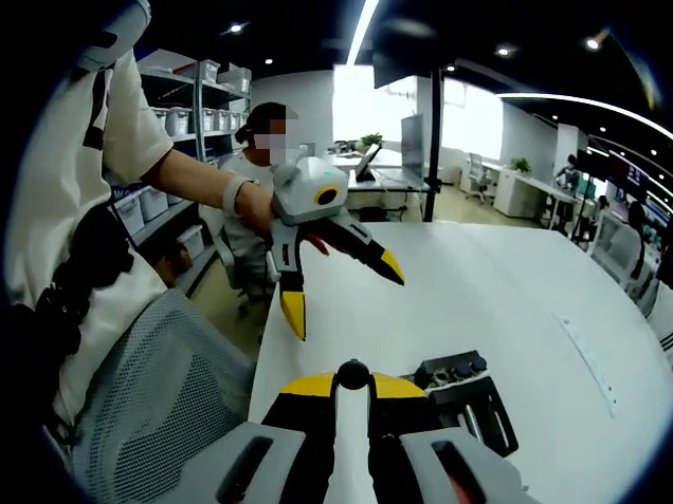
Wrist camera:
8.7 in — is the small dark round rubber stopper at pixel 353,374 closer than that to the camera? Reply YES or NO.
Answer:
YES
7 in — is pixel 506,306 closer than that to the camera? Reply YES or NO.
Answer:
NO
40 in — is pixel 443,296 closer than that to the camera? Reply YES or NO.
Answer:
YES
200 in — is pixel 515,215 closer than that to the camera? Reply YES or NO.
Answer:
YES
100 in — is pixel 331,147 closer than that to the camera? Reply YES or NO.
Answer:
NO
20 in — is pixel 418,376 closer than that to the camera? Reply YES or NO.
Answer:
YES
